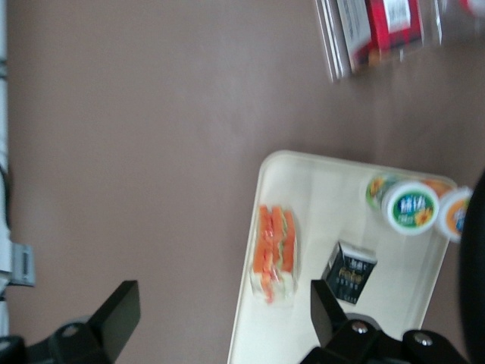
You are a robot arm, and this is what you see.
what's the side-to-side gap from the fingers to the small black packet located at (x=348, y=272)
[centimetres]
14.6 centimetres to the right
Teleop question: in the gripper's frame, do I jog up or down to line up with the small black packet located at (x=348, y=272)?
down
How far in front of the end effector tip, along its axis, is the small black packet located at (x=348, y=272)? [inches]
8.8 inches
